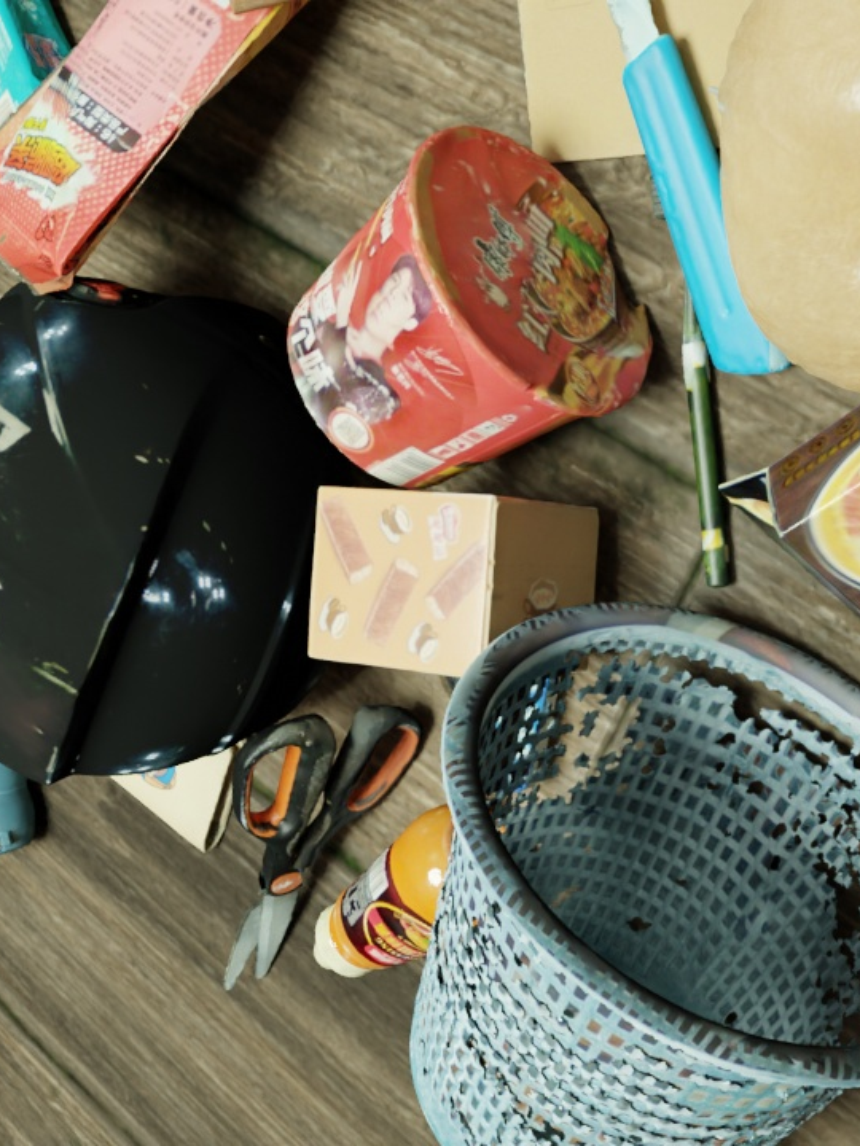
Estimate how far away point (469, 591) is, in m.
0.62
